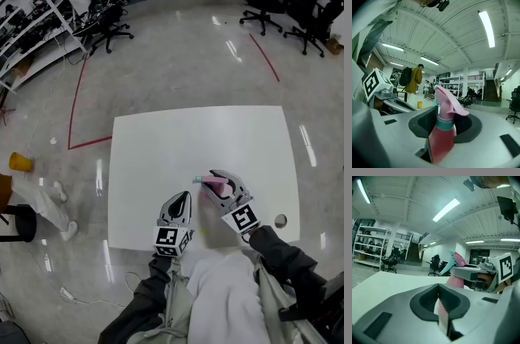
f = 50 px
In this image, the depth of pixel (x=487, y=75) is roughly 10 feet.
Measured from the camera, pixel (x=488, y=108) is 5 feet away.
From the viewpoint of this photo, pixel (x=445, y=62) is 10 feet away.
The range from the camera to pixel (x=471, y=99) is 6 feet.
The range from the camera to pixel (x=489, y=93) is 9 feet.
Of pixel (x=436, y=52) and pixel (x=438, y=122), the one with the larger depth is pixel (x=436, y=52).
